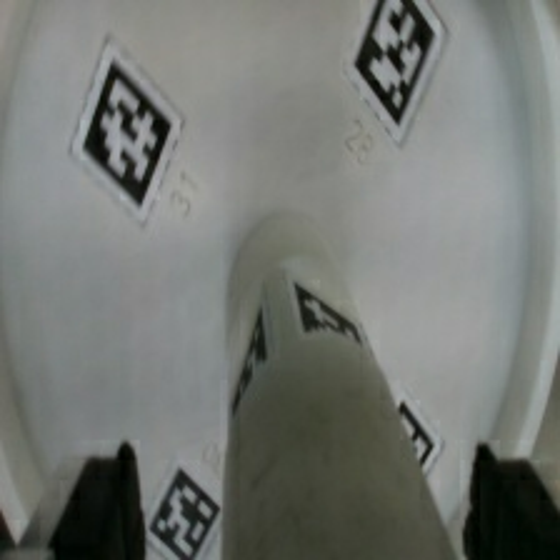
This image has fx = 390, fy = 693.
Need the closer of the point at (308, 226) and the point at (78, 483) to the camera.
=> The point at (78, 483)
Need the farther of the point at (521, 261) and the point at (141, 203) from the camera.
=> The point at (521, 261)
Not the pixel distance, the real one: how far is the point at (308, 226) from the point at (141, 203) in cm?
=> 5.7 cm
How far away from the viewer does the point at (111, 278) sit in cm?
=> 13.5 cm
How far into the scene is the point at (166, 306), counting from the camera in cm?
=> 13.9 cm
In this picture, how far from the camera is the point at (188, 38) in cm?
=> 12.3 cm
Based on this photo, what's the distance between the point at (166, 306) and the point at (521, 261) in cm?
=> 13.4 cm
